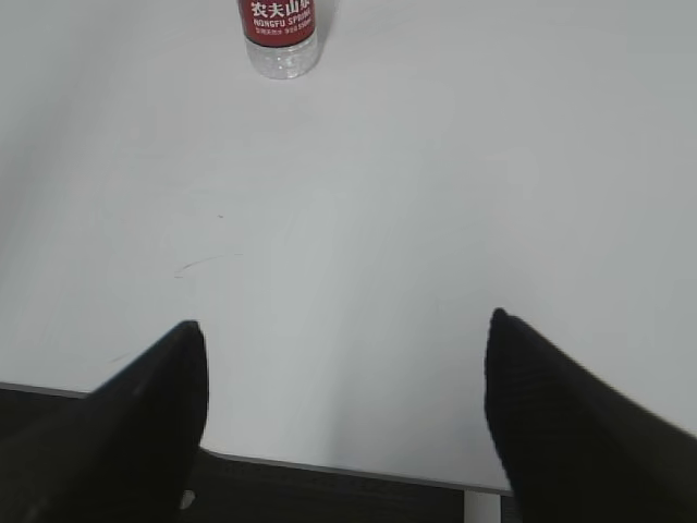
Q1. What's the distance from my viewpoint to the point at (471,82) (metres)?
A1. 0.480

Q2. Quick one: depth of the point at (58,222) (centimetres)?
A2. 40.5

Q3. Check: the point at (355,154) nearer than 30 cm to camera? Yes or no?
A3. No

